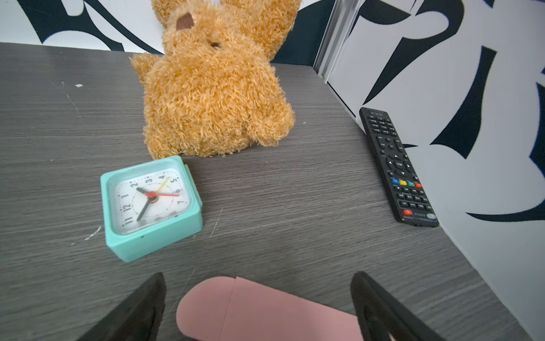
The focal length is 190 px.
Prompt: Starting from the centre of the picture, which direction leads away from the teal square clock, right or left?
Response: right

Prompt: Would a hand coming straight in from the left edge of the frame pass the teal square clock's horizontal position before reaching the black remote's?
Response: yes

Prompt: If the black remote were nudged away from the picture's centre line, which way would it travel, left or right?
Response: right

